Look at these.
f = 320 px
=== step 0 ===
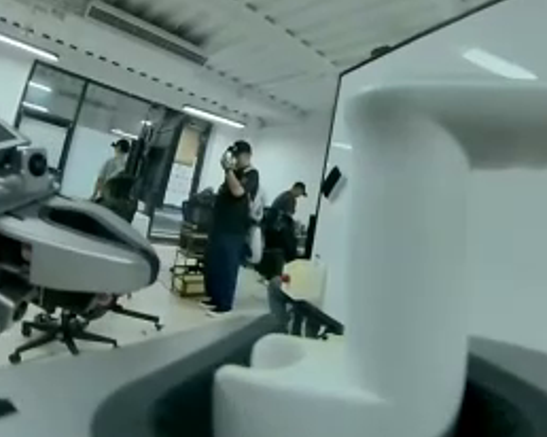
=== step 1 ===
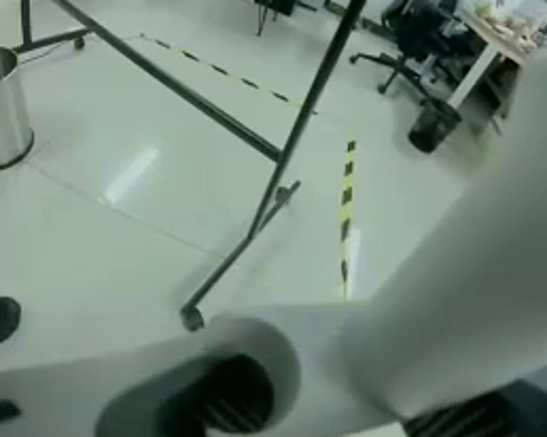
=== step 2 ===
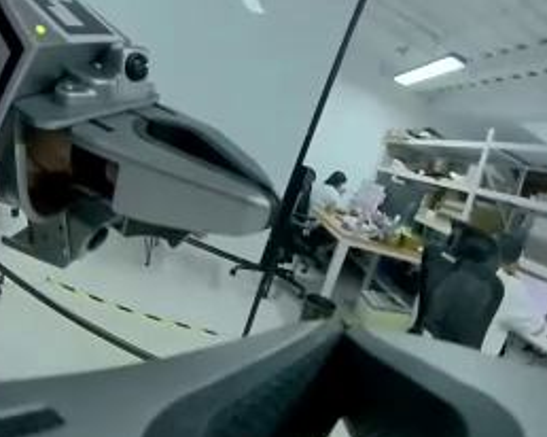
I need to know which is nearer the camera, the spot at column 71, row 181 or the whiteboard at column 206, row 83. spot at column 71, row 181
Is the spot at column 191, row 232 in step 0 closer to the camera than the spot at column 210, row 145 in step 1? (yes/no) No
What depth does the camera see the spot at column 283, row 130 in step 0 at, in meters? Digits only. 4.39
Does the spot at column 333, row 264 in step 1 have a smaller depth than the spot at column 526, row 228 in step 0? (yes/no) No
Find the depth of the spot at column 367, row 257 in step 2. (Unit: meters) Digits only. 3.88
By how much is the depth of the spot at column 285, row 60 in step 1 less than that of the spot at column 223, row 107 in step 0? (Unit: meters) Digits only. 2.60
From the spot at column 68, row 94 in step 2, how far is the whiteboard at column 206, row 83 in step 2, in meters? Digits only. 0.80
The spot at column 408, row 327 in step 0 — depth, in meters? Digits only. 0.06
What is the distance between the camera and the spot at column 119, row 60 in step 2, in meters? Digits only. 0.17
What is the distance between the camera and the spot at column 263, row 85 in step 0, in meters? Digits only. 4.11
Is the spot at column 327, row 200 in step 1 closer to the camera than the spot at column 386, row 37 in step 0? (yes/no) Yes
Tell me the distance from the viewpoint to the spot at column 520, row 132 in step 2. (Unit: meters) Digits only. 3.08
